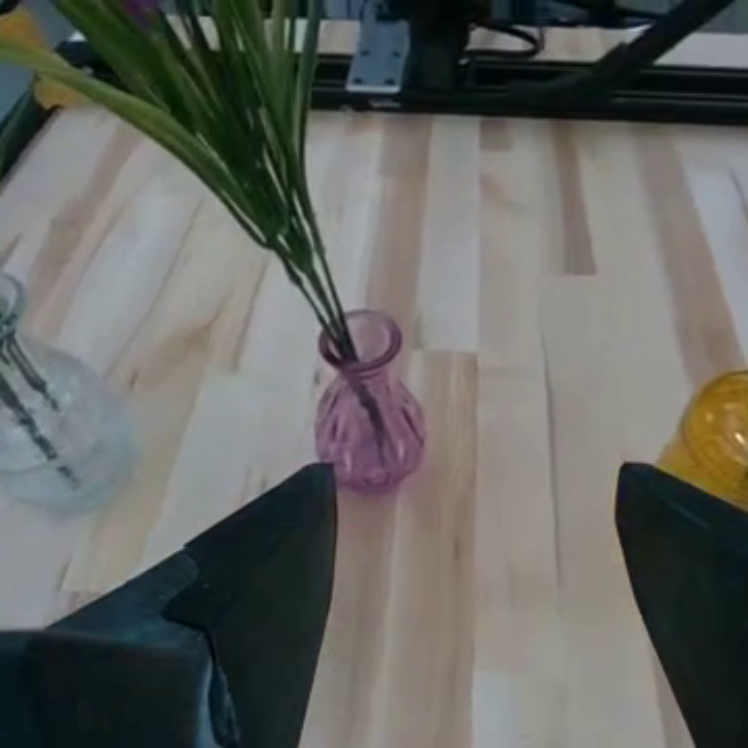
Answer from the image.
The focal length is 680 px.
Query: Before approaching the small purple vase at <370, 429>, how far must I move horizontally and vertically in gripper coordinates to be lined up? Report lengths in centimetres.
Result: Go 3.4 cm left and 8.5 cm down.
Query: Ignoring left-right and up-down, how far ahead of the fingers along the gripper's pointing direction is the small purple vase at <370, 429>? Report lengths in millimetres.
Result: 218 mm in the pointing direction.
